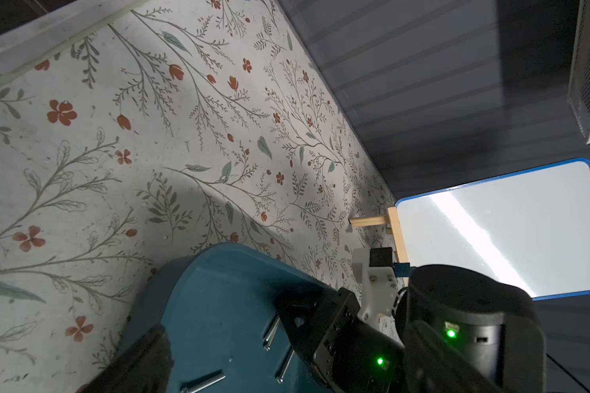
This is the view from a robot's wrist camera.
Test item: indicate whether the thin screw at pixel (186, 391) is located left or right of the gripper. Left.
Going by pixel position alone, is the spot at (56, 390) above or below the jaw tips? Below.
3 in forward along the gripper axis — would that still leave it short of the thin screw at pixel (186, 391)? No.
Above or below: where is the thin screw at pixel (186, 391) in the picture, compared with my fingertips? Below.
